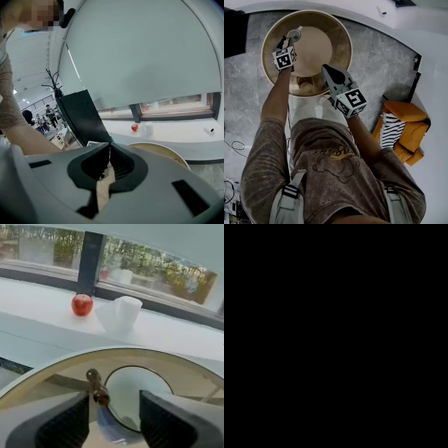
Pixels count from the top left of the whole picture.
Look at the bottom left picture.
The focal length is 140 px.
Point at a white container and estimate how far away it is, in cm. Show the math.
Position in the image: (126, 313)
Edges: (128, 296), (128, 330)
Size in pixels = 330 - 296 = 34 px
Actual size ≈ 12.1 cm
Depth = focal length * actual size / size in pixels = 140 * 12.1 / 34 = 49.8 cm
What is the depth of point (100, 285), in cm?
69.0
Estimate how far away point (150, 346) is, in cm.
46.2
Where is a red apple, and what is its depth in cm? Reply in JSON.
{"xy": [82, 305], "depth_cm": 48.4}
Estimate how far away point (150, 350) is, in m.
0.34
